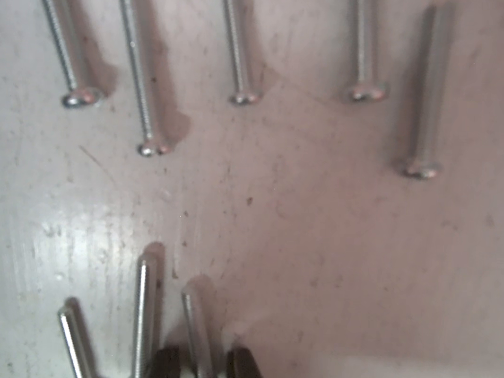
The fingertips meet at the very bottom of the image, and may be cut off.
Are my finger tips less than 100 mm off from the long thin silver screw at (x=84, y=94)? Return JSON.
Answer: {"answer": true}
